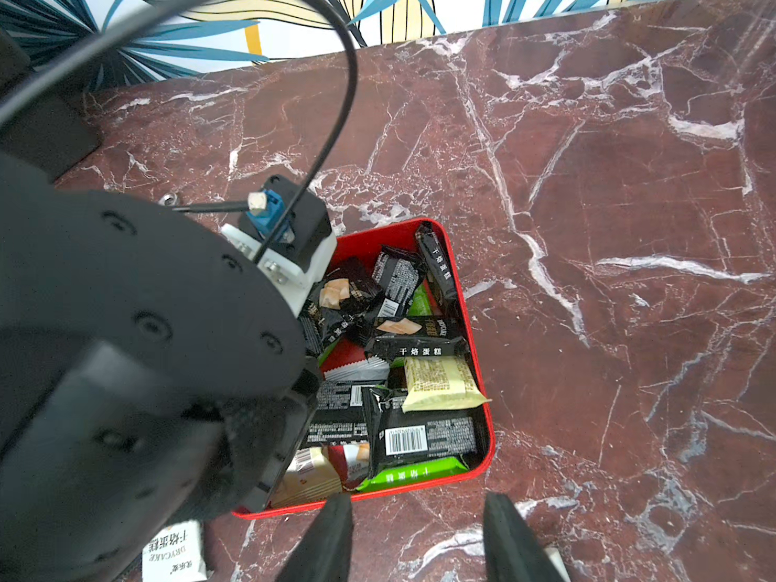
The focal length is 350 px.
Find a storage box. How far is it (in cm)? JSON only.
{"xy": [362, 245], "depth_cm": 30.5}
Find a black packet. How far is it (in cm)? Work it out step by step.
Position in the image: (421, 435)
Endpoints: (368, 432), (472, 419)
Size in pixels = sqrt((472 - 368)^2 + (432 - 419)^2) = 105 px
Real size ≈ 7.0 cm
Depth = focal length * real size / size in pixels = 350 * 7.0 / 105 = 23.3 cm
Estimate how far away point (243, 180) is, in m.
0.419
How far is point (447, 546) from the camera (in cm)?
25.5
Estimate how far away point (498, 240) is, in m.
0.337
